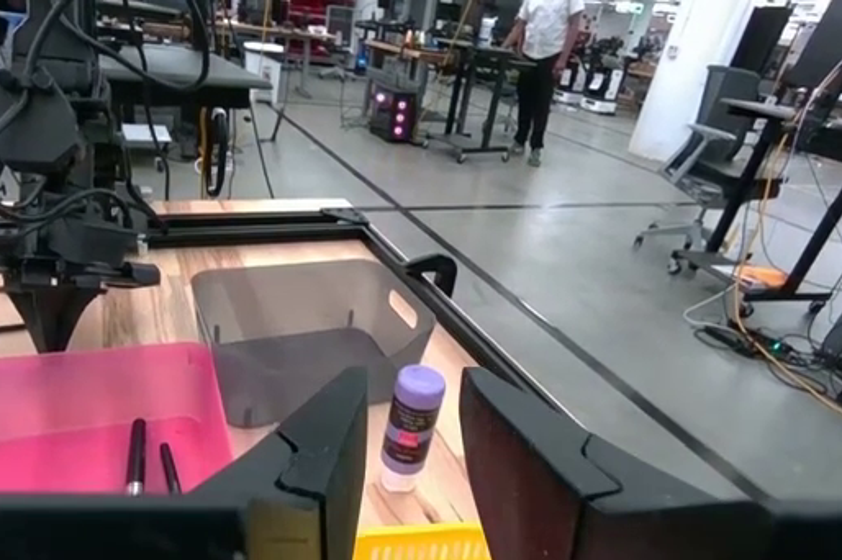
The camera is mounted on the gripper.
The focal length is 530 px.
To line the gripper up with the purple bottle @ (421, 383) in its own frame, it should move 1.1 in right and 4.9 in down.
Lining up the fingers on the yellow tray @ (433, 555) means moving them 1.1 in right and 7.7 in down.
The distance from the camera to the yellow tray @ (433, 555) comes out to 12.2 in.
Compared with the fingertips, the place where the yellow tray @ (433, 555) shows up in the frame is lower.
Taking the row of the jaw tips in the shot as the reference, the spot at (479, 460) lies below it.
